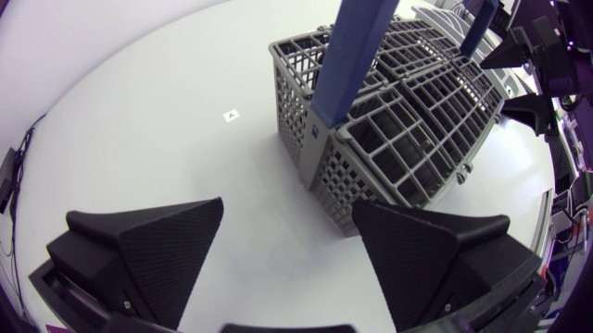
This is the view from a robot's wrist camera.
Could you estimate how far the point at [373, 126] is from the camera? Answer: 10.5 centimeters.
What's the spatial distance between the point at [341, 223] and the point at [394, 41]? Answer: 17.0 centimeters.
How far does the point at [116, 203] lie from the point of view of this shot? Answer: 19.3 centimeters.
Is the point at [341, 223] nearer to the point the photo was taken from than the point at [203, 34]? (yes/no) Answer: Yes.
